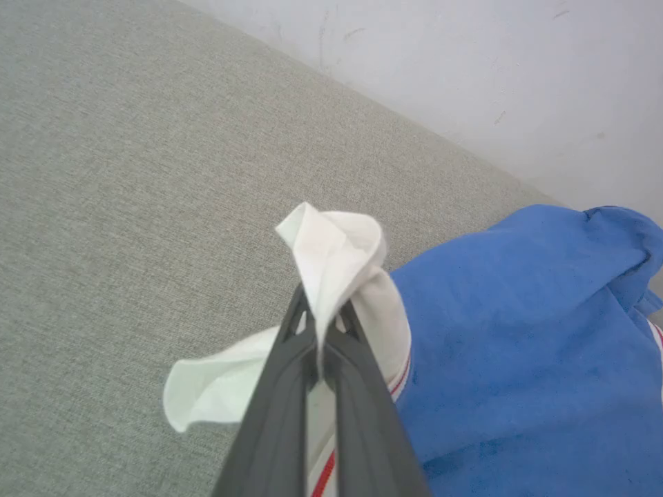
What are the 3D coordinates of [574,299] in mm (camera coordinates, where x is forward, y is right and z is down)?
(211, 152, 32)

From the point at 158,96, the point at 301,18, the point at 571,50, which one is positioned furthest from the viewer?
the point at 301,18

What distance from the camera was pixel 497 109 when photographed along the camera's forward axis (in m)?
0.45

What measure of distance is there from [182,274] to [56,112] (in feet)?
0.45

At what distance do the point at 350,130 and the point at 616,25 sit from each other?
319 millimetres

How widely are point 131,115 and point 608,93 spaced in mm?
507

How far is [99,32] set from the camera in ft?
0.86

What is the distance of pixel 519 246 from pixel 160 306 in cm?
21.8

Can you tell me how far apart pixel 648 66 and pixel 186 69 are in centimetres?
48.4

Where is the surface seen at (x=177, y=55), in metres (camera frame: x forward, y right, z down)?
(0.275, -0.126, -0.158)

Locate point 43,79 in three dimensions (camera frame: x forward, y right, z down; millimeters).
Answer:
(217, -190, -112)

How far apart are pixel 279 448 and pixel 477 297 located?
6.57 inches

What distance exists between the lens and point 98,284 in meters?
0.16

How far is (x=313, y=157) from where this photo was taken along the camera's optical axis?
0.26 m

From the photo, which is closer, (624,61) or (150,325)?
(150,325)

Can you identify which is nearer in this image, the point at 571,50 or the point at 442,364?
the point at 442,364

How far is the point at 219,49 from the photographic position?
0.30 m

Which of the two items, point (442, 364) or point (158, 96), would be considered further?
point (158, 96)

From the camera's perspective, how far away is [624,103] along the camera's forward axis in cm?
39.9

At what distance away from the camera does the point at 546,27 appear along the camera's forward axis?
363 millimetres

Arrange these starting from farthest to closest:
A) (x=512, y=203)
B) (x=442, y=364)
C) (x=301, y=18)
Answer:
(x=301, y=18), (x=512, y=203), (x=442, y=364)

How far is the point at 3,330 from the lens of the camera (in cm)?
14.4

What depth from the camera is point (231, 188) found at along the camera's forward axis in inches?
8.47
